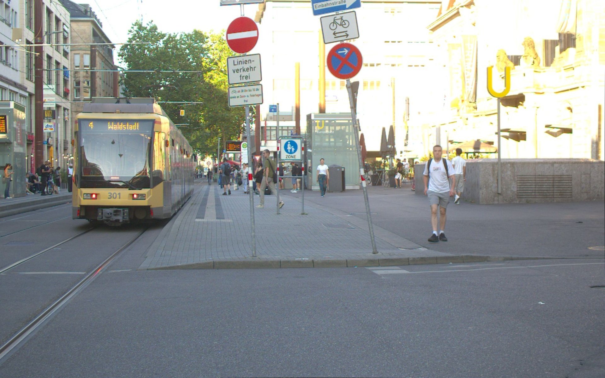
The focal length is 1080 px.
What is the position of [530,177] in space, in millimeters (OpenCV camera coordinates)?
(7584, -245, 35536)

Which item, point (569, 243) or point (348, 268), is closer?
point (348, 268)

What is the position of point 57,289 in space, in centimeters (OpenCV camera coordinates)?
(-313, 134, 1388)

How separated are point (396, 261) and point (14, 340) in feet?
25.8

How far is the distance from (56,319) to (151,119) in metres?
16.5

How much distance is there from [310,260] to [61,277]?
12.4 feet

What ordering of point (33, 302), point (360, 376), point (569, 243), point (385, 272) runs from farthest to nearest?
point (569, 243) > point (385, 272) > point (33, 302) > point (360, 376)

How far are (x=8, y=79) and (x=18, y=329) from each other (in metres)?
68.2

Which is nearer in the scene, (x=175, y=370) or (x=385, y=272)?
(x=175, y=370)

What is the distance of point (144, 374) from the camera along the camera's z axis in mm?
8133

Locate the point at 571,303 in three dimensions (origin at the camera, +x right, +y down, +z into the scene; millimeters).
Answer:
(3008, 1301, 11969)

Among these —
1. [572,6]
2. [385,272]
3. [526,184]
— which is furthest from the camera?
[572,6]

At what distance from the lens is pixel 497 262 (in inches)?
680

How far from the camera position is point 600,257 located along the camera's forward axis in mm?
18300

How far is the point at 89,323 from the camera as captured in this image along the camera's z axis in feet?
35.5

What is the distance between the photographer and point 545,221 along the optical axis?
26.4 metres

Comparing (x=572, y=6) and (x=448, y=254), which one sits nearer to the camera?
(x=448, y=254)

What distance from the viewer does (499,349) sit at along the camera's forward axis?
29.9 ft

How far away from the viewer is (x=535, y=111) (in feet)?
239

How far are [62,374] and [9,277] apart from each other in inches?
305

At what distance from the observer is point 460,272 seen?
51.0ft

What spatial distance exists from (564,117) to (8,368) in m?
62.7

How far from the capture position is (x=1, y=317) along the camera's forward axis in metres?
11.2
